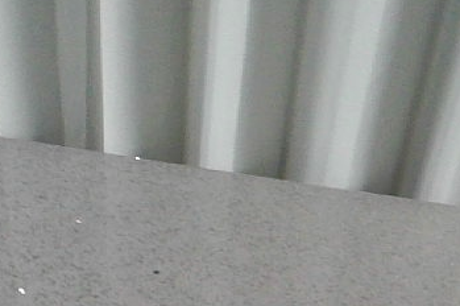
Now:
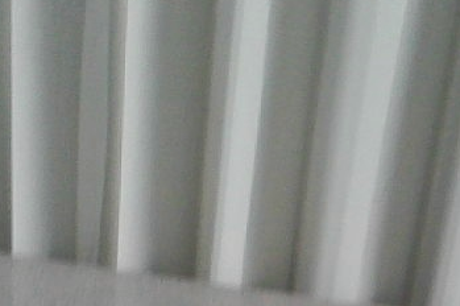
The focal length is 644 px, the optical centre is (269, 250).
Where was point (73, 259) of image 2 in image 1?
[61, 145]
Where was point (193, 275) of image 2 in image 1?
[182, 162]
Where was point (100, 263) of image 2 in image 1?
[89, 149]
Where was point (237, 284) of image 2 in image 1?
[228, 172]
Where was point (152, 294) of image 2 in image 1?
[142, 184]
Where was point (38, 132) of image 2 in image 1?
[14, 7]
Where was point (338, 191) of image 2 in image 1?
[330, 76]
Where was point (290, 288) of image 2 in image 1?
[281, 175]
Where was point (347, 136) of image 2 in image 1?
[341, 16]
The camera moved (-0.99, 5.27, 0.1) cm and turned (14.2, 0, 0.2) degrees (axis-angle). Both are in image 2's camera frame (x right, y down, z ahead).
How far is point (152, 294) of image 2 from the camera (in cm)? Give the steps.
In image 1: (142, 184)
Lens distortion: small
Corrected for the turn = (142, 184) rotated by (-14.2, 0, -0.2) degrees = (141, 345)
Shift in y = 345 - 294 = 51 px
Pixels from centre = 345 - 250 = 95 px
Depth = (focal length * move down - pixels from centre * move ahead) / shift = (644 * 5.27 - 95 * 0.1) / 51 = (3393.88 - 9.5) / 51 = 3384.38 / 51 = 66.4 cm
